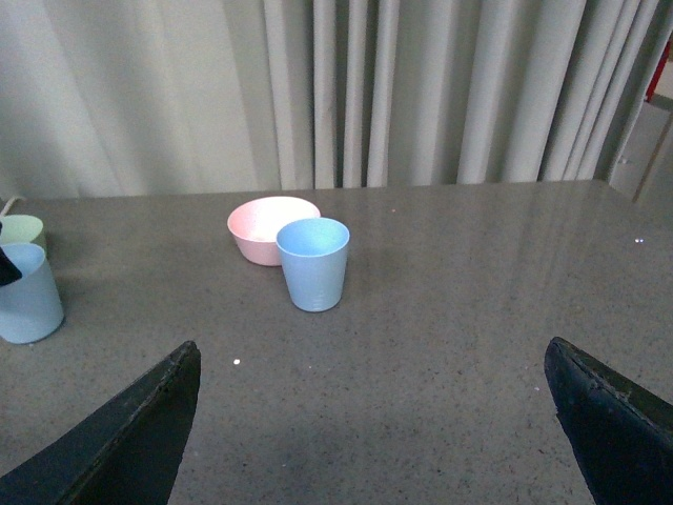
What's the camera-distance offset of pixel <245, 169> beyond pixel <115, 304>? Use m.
Looks like 0.222 m.
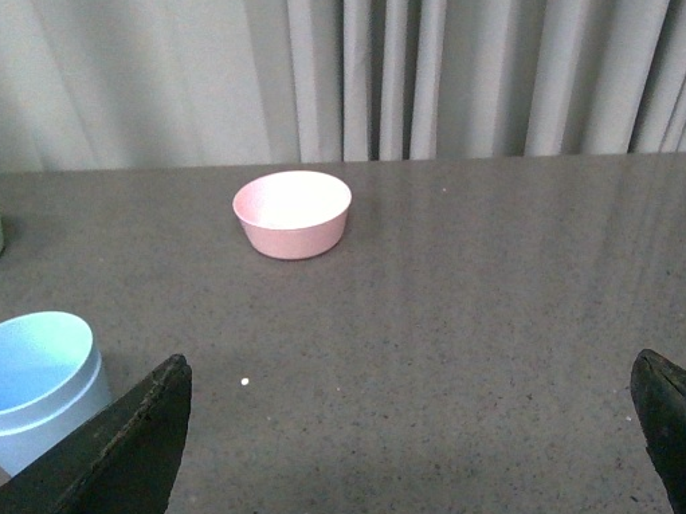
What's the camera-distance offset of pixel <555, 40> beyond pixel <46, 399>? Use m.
Looks like 0.340 m.
